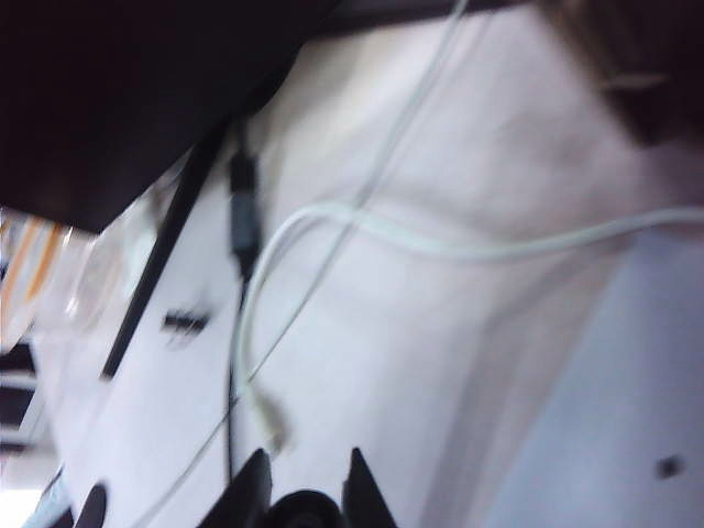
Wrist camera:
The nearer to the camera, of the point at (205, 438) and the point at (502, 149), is the point at (502, 149).
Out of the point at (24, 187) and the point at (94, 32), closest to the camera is the point at (94, 32).
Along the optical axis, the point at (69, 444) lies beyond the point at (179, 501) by 0.165 metres.
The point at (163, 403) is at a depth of 0.365 metres.
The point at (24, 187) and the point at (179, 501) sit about 0.253 metres from each other.
